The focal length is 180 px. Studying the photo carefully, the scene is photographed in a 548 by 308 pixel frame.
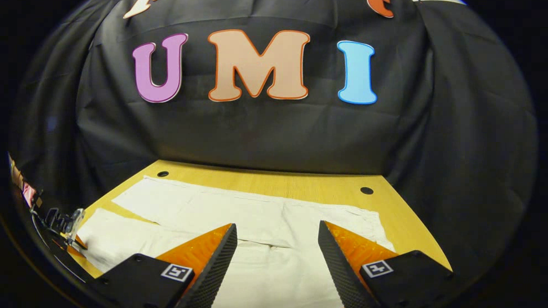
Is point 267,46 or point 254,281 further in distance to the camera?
point 267,46

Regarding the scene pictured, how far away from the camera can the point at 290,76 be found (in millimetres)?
506

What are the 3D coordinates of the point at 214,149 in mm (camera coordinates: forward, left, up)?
(621, 216, 20)

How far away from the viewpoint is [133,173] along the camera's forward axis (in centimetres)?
58.6

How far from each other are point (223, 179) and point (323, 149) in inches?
15.32

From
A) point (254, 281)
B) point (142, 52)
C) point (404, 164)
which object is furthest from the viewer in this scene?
point (404, 164)

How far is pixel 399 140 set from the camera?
2.030ft

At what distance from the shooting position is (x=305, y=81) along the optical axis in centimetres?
51.6

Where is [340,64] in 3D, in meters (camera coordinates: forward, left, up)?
(0.495, -0.222, 0.337)

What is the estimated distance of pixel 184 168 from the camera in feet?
2.09

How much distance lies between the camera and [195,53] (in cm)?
43.9

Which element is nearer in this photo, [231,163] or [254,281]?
[254,281]

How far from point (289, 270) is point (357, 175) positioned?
57.2 cm

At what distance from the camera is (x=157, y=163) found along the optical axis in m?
0.63

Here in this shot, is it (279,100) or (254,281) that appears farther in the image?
(279,100)

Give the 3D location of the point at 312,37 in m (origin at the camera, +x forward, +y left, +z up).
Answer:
(0.453, -0.127, 0.433)

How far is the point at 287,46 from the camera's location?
1.510 ft

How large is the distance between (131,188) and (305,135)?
25.24 inches

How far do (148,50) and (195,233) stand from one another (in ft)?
2.15

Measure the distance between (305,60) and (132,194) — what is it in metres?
0.73

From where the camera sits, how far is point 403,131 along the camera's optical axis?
59.5cm

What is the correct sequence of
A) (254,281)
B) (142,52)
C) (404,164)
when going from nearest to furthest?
1. (254,281)
2. (142,52)
3. (404,164)

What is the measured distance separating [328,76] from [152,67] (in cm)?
59.3
